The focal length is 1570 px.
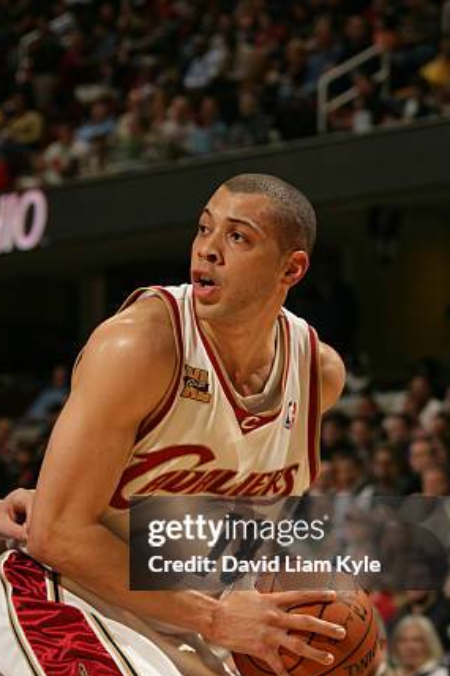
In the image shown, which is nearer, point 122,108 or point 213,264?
point 213,264

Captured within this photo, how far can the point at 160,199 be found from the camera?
47.6 feet

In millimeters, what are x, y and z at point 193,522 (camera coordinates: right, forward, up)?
(-73, 3604, -423)

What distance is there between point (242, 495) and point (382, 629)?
3447 millimetres

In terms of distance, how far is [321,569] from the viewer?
359cm

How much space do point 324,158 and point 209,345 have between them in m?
10.0

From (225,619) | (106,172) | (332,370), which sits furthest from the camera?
(106,172)

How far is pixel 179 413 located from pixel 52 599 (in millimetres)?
503

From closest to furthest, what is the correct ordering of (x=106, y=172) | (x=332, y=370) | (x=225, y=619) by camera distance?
(x=225, y=619)
(x=332, y=370)
(x=106, y=172)

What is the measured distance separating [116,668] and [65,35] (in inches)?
619

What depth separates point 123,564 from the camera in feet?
11.1

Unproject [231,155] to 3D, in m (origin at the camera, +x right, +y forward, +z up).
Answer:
(0.06, 13.90, 1.61)

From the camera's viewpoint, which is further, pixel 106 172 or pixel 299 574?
pixel 106 172

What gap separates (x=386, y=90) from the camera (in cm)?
1377

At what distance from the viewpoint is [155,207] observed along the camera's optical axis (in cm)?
1455

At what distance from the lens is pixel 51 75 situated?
17659 millimetres

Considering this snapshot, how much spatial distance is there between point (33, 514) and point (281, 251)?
85 centimetres

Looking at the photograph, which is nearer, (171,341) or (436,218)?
(171,341)

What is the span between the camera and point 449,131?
12851 mm

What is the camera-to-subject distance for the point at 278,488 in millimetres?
3743

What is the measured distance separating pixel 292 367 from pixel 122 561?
2.43ft

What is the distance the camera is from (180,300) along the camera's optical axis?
144 inches

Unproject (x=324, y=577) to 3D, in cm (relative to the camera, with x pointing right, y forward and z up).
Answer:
(23, 356, -54)
